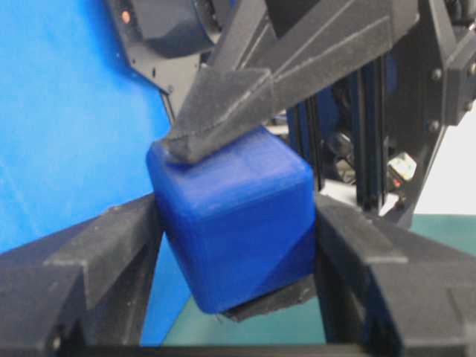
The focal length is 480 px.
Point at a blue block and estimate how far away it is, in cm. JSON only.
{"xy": [239, 211], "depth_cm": 12.0}
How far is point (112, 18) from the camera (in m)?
0.495
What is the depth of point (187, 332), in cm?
60.8
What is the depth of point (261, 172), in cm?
12.4
